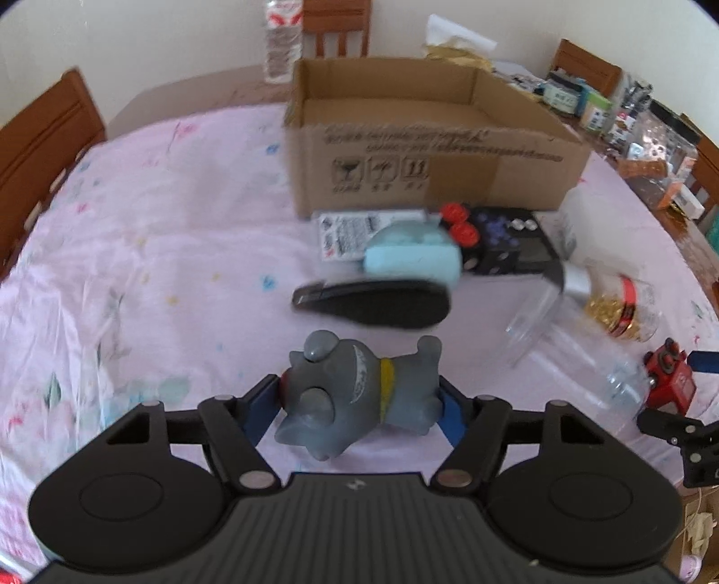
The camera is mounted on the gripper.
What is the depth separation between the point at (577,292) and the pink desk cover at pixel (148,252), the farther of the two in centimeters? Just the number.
4.8
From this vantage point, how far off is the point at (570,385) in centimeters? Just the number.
17.0
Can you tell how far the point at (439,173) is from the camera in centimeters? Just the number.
22.2
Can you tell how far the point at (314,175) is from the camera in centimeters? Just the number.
21.0
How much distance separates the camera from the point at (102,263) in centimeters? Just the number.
20.8
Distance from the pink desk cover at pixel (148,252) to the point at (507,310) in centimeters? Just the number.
25.8
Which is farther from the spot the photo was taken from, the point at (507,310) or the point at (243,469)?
point at (507,310)
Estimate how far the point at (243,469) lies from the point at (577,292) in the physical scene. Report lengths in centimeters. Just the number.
19.2
